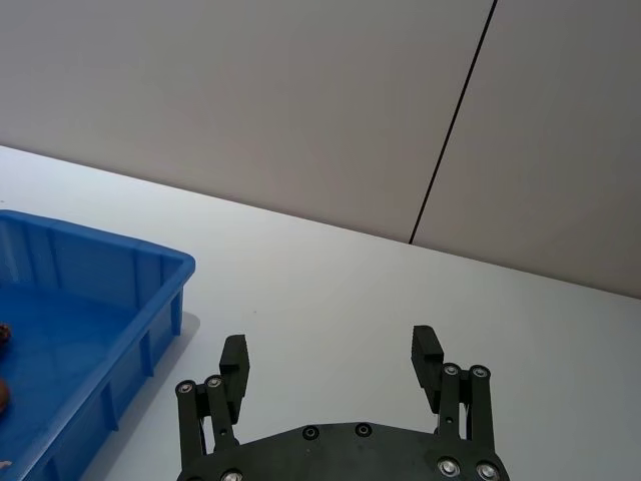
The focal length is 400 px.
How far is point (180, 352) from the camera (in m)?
0.333
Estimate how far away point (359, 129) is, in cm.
51.6
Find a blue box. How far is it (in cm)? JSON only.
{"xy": [92, 298], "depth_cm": 35.6}
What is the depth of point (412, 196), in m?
0.550
